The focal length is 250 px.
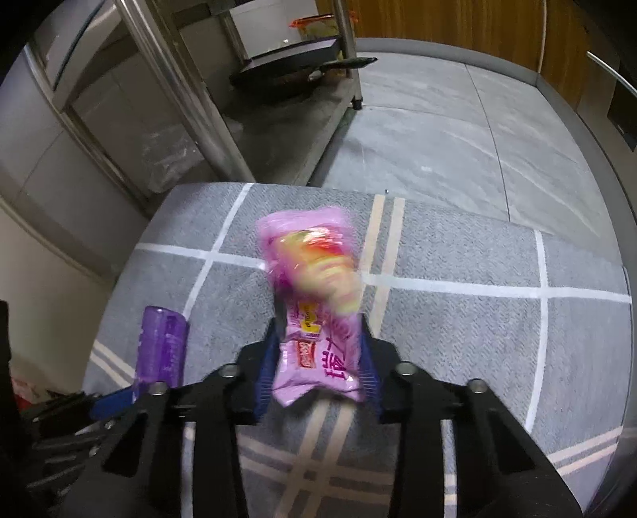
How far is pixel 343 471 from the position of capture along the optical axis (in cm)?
9.8

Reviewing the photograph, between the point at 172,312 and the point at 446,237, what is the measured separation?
18.9 cm

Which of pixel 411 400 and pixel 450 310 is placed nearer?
pixel 411 400

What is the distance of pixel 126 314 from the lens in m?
0.174

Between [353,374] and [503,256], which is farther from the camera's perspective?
[503,256]

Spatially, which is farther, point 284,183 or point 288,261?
point 284,183

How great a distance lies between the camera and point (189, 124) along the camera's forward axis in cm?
18.1

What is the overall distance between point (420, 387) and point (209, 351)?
5.24 inches

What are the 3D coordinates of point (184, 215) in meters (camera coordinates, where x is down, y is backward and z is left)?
(-0.047, -0.212, 0.132)

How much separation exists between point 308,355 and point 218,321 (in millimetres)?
81

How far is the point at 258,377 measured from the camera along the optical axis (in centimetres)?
7.7

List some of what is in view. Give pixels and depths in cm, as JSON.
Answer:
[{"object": "pink snack wrapper", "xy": [314, 302], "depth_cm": 10.6}]

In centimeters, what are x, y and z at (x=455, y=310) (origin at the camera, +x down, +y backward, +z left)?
(2.7, -12.6, -8.0)

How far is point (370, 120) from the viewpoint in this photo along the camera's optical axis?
0.599m

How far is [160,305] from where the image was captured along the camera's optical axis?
0.559 ft

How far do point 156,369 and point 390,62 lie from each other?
1321 millimetres

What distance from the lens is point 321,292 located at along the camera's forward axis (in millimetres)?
100

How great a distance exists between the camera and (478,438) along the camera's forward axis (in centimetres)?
4.4
